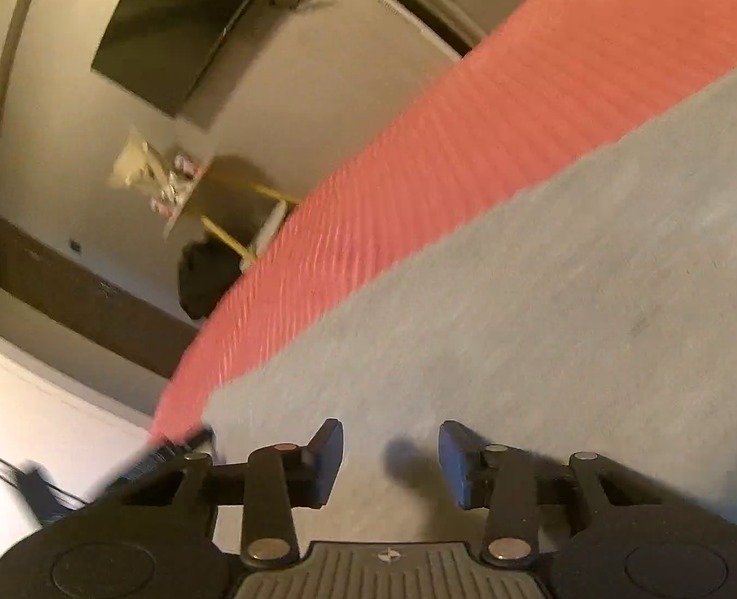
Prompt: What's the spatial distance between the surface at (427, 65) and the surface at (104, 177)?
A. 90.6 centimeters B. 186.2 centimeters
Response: B. 186.2 centimeters

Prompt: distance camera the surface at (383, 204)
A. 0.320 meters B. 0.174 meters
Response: A. 0.320 meters

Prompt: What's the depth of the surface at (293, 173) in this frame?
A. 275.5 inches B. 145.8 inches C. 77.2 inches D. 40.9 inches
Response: C. 77.2 inches

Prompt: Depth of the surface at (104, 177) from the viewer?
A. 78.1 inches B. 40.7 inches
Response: A. 78.1 inches

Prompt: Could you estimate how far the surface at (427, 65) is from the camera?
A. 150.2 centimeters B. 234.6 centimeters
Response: A. 150.2 centimeters

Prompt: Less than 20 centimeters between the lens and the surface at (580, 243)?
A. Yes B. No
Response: A. Yes

